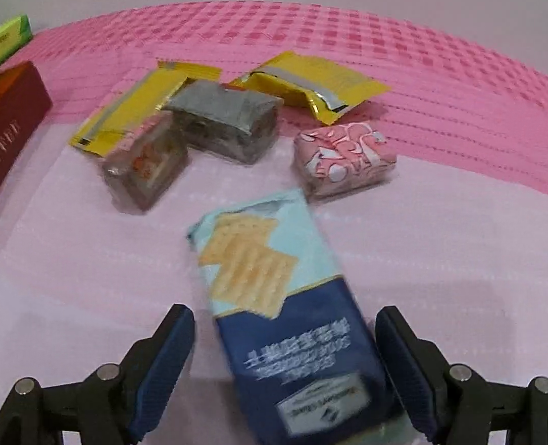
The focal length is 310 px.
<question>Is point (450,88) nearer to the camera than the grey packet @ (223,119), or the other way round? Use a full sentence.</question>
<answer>When the grey packet @ (223,119) and point (450,88) are compared by distance to the camera, the closer is the grey packet @ (223,119).</answer>
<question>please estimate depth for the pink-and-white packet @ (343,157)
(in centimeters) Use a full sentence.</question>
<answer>The z-distance from the camera to the pink-and-white packet @ (343,157) is 14.4 centimeters.</answer>
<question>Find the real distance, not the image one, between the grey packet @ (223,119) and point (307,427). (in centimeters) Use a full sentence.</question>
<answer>The actual distance between the grey packet @ (223,119) and point (307,427) is close to 14.6 centimeters.</answer>
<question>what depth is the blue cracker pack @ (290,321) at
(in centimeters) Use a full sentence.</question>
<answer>The z-distance from the camera to the blue cracker pack @ (290,321) is 10.9 centimeters.</answer>
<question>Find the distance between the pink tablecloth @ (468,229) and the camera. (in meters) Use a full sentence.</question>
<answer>Seen from the camera, the pink tablecloth @ (468,229) lies at a depth of 0.150 meters.</answer>
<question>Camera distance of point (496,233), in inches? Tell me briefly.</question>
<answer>Point (496,233) is at a depth of 5.8 inches.</answer>
